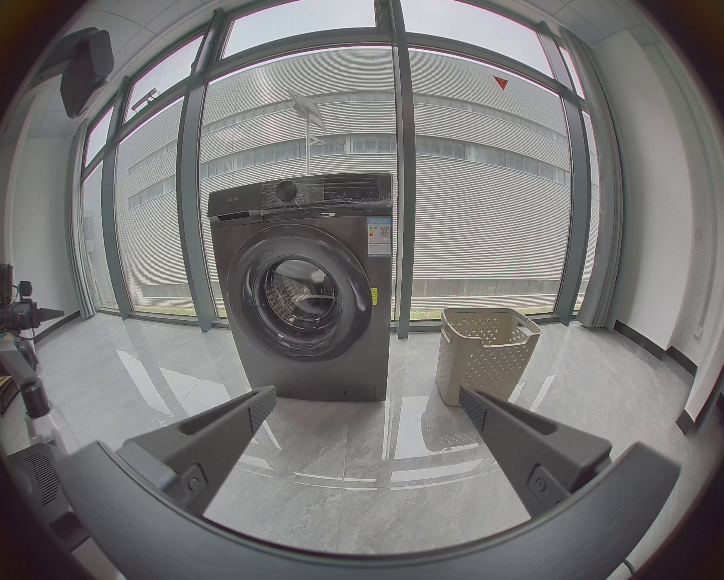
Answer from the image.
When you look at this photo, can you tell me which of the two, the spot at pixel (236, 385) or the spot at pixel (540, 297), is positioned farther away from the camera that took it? spot at pixel (540, 297)
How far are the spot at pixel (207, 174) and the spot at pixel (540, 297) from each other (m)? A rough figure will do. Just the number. 2.67
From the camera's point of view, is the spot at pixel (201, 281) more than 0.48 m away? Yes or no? yes
